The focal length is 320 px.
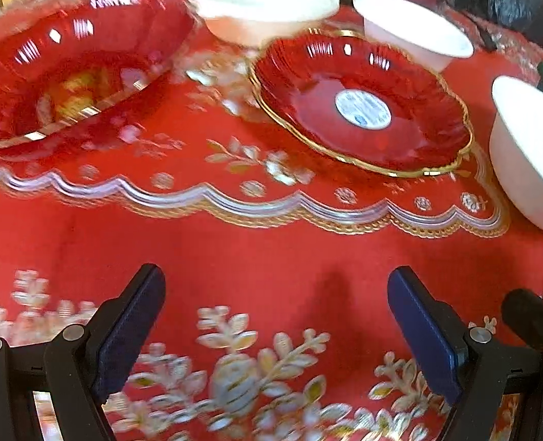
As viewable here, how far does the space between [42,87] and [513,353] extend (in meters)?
0.331

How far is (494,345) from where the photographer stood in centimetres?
6.5

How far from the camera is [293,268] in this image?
0.490 feet

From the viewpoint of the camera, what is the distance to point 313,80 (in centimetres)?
22.4

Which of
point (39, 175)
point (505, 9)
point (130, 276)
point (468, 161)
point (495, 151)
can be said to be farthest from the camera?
point (505, 9)

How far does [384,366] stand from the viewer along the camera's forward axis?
0.418 ft

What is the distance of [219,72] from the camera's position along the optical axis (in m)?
0.225

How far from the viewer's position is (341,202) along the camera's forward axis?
17.2 centimetres

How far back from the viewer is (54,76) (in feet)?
0.677

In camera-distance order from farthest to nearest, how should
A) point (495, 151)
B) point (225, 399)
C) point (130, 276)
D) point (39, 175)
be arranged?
point (495, 151)
point (39, 175)
point (130, 276)
point (225, 399)

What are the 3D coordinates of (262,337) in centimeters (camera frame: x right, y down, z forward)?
(-0.4, 5.1, 13.1)

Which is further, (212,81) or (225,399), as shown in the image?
(212,81)

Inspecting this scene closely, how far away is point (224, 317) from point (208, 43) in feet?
0.776

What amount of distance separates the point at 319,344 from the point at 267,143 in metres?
0.120

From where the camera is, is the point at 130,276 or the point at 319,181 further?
the point at 319,181

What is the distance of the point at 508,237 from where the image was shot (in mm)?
172

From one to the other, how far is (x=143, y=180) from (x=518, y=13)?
0.940 m

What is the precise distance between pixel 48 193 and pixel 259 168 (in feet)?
0.421

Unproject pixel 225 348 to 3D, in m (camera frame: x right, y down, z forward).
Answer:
(-0.019, 0.055, 0.126)

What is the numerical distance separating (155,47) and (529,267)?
327 millimetres

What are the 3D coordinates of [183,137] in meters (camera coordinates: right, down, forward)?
(-0.054, -0.050, 0.185)

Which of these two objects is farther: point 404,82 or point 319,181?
point 404,82

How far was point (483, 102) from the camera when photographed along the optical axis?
0.261 m
